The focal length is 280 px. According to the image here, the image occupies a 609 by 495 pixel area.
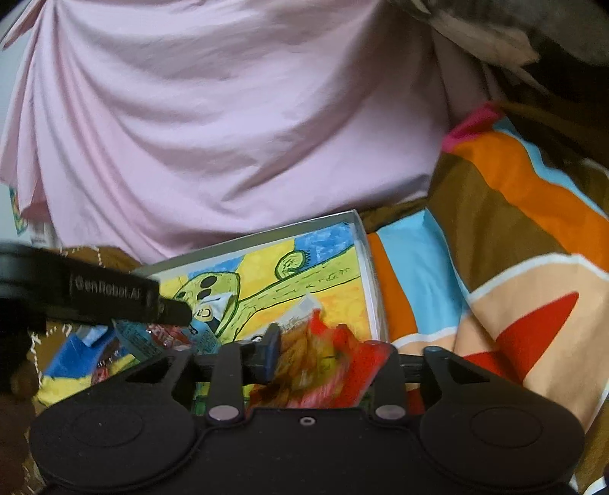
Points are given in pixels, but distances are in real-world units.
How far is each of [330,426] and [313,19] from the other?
47.7cm

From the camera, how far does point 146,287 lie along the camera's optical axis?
0.354 ft

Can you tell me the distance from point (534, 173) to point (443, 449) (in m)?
0.25

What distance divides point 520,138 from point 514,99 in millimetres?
135

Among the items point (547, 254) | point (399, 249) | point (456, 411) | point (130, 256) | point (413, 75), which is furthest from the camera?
point (130, 256)

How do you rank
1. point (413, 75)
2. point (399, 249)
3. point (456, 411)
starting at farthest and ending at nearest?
point (413, 75)
point (399, 249)
point (456, 411)

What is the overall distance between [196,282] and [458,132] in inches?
13.89

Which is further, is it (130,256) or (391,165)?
(130,256)

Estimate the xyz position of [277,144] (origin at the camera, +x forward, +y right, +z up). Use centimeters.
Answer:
(33.9, -4.0, 15.0)

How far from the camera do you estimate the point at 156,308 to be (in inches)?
4.45

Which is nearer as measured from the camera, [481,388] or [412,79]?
[481,388]

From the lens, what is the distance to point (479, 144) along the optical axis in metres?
0.22

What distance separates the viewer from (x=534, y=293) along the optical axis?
11.8cm

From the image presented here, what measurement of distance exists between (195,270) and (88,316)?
29.3 cm

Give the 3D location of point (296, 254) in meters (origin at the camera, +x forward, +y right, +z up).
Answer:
(0.314, -0.013, 0.010)

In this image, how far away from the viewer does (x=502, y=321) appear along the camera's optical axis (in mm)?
126

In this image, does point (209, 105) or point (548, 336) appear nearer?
point (548, 336)

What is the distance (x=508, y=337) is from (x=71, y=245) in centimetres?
63.5

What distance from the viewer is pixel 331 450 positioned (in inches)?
1.80

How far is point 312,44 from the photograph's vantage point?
330 millimetres

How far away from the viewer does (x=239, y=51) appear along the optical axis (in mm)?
332

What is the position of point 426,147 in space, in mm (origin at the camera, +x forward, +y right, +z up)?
(315, 148, 145)

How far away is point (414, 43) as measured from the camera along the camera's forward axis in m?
0.31
